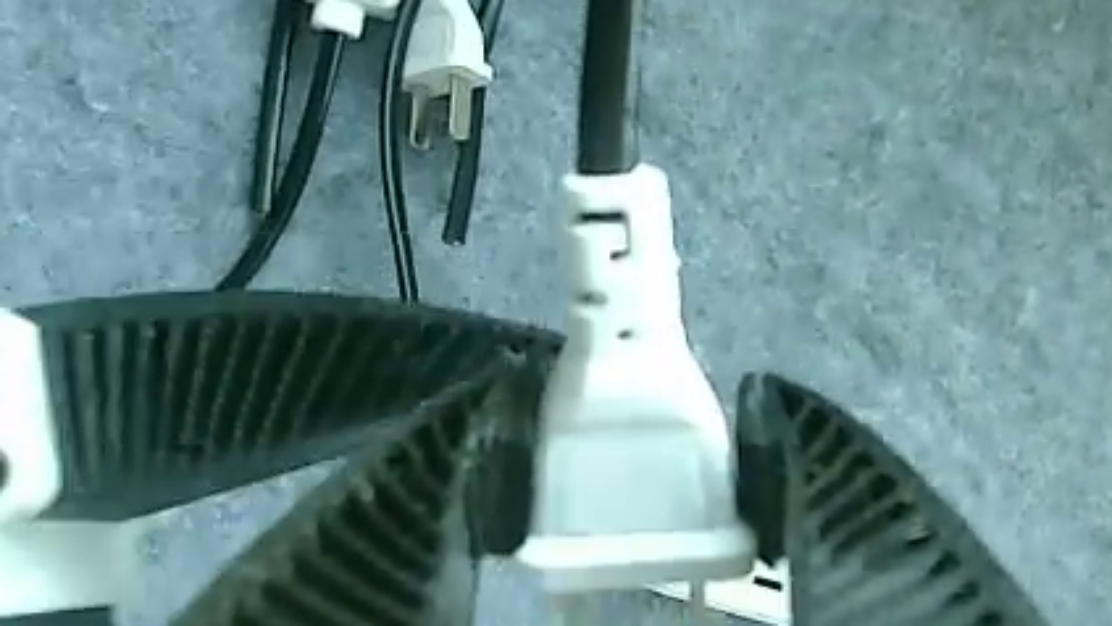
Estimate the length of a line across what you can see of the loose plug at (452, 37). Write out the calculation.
Real span ≈ 1.8 cm
Edges: (408, 43), (481, 34)
Apparent span = √((481 - 408)² + (43 - 34)²) = 74 px
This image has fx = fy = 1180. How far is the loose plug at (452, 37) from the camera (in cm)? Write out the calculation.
Depth = focal length · real span / apparent span = 1180 · 1.8 / 74 = 28.7 cm
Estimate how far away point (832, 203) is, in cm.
30.6
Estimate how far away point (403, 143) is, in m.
0.298
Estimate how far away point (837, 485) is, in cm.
11.2
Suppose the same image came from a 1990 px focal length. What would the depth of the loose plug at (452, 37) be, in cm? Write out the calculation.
Depth = focal length · real span / apparent span = 1990 · 1.8 / 74 = 48.4 cm
